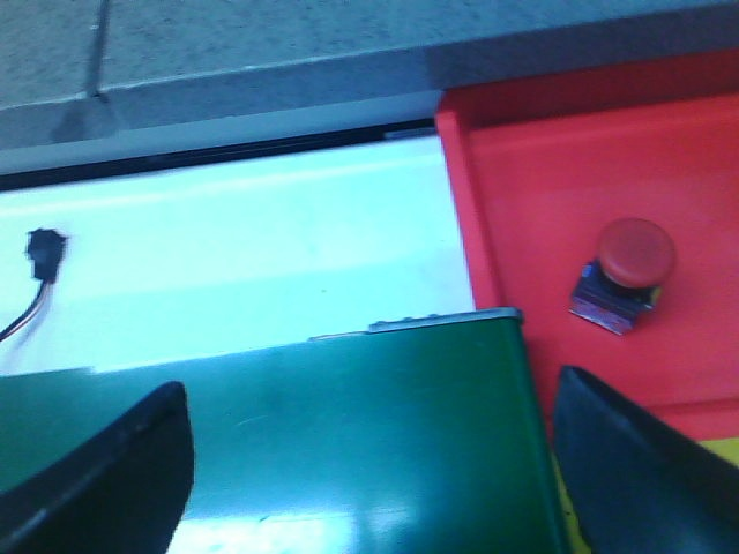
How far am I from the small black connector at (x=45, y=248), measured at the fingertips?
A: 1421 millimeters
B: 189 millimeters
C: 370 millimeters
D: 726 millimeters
C
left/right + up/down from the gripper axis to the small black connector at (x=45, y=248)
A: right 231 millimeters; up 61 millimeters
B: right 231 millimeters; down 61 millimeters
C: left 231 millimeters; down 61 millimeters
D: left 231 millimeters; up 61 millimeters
C
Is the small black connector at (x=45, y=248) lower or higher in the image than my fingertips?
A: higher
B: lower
A
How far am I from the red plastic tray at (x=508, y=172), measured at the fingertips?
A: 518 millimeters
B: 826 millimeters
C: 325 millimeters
C
